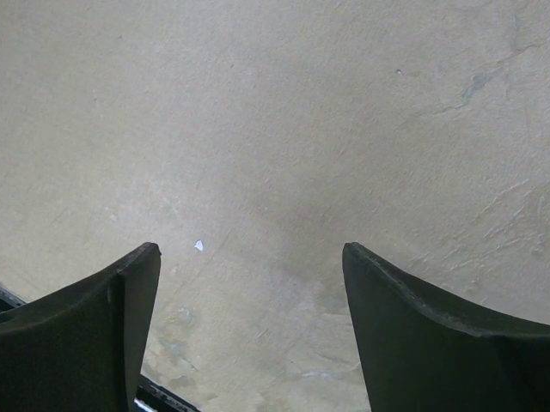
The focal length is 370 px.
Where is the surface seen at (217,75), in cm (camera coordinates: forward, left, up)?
(19.9, 3.1, 7.0)

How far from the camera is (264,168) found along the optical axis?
0.201m

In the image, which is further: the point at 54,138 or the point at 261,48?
the point at 54,138

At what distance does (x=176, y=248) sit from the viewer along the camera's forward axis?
0.710ft

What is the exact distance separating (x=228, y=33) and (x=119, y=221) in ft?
0.408

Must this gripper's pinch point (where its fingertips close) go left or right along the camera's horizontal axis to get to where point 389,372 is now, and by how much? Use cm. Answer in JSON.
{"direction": "right", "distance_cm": 4.0}

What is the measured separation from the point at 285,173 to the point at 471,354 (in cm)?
14.5

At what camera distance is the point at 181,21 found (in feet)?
0.652

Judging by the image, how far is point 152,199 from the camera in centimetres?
21.5

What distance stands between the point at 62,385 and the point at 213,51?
6.84 inches

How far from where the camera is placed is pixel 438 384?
75mm

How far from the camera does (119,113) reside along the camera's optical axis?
0.695 ft

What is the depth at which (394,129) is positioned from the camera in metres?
0.187

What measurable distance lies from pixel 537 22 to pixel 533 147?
0.055 metres

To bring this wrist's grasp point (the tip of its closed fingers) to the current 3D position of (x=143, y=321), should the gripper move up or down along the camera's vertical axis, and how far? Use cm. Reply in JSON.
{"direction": "down", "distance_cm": 2.2}

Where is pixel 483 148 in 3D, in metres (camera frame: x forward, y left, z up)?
(0.181, -0.098, 0.027)

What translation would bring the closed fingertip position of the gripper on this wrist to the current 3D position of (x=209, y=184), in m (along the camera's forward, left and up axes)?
(0.059, 0.027, 0.030)

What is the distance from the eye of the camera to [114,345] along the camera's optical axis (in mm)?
98

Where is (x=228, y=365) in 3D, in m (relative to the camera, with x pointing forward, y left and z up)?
(0.220, 0.028, -0.096)

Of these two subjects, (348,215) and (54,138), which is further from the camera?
(54,138)

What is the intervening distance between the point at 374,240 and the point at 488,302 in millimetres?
63

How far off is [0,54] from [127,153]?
10.5 centimetres

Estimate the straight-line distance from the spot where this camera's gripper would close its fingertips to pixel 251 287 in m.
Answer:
0.069

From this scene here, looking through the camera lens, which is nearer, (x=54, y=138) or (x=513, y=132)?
(x=513, y=132)

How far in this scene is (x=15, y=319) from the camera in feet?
0.233
